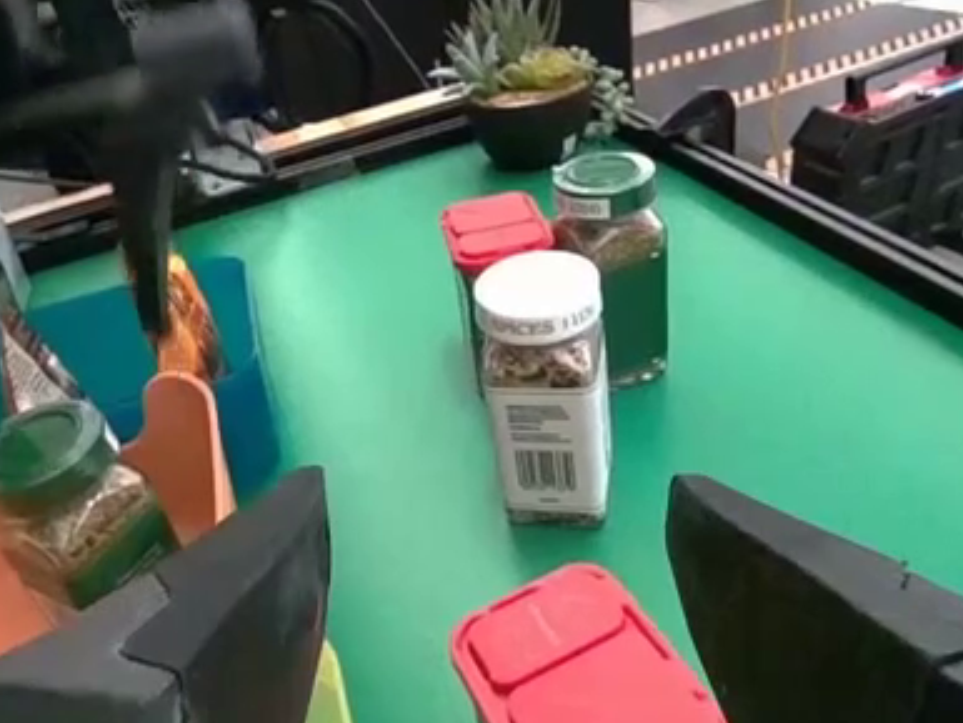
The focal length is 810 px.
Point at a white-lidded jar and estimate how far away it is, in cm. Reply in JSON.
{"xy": [536, 293], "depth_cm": 28.4}
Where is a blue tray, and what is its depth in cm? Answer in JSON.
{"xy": [86, 326], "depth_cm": 45.2}
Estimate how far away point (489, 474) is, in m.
0.375
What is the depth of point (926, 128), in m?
2.012
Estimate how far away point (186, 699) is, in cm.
6.2
